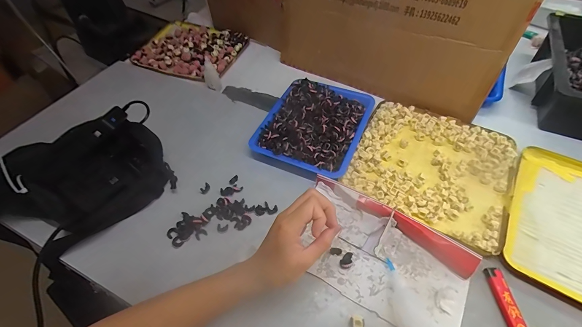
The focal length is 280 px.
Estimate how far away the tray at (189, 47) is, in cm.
71.9
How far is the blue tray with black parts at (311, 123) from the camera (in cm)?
52.1
